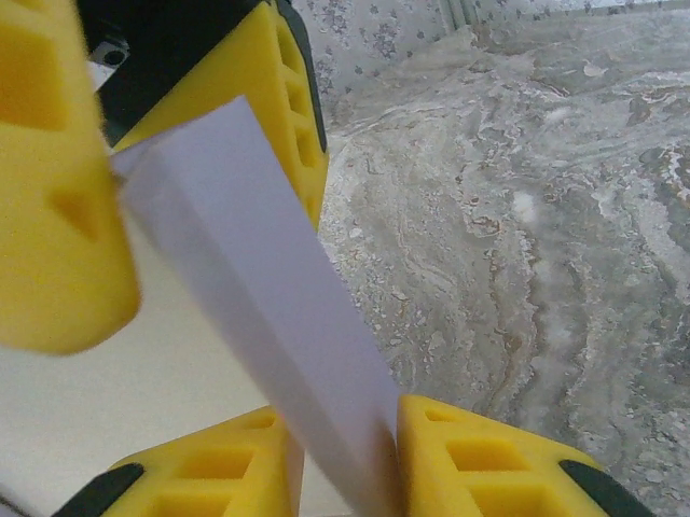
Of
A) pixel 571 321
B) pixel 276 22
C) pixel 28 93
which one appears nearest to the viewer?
pixel 28 93

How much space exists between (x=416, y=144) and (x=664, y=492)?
30.6 centimetres

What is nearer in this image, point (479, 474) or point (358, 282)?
point (479, 474)

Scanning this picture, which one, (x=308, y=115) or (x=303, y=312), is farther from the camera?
(x=308, y=115)

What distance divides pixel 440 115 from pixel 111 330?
0.40 m

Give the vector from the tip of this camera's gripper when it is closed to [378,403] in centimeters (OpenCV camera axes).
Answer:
(0.6, -0.4, -0.3)

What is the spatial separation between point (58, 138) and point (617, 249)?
21.4cm

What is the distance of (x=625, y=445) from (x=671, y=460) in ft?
0.04

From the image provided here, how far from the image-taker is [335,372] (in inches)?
2.98

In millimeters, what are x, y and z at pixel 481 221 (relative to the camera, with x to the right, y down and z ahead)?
(81, -23, 251)

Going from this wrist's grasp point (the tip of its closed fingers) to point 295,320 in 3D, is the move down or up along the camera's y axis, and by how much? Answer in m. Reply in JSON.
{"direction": "up", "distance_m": 0.025}

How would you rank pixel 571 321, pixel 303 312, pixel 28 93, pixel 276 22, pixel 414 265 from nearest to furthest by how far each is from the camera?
1. pixel 28 93
2. pixel 303 312
3. pixel 276 22
4. pixel 571 321
5. pixel 414 265

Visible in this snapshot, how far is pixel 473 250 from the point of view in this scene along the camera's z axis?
234mm

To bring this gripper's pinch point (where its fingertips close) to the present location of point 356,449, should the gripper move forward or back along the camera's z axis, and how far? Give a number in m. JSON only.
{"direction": "back", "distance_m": 0.022}

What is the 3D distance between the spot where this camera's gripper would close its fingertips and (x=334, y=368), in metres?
0.02

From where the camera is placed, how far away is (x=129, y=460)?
0.07 meters

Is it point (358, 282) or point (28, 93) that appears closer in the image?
point (28, 93)

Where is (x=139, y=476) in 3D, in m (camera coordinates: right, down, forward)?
(-0.031, 0.032, 0.062)

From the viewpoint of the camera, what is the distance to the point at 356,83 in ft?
2.16

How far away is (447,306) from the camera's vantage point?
211 millimetres

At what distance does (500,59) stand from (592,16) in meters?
0.10

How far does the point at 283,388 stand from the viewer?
2.46 inches

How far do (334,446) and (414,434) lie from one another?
1.5 cm

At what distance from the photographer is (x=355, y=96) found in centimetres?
58.4

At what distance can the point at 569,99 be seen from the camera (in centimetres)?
31.7

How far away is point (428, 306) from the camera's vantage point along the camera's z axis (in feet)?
0.71

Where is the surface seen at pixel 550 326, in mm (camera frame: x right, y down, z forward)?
(86, 29, 177)
